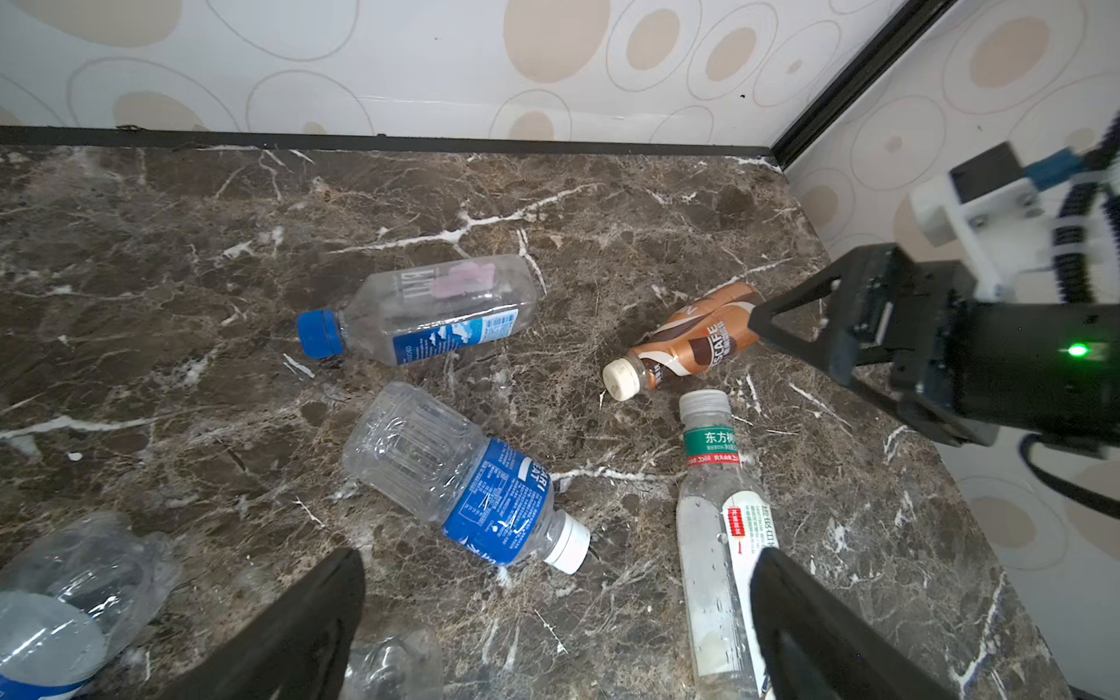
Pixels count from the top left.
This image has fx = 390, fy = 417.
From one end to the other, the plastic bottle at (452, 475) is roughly 16 centimetres.
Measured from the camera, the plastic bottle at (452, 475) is 23 centimetres away.
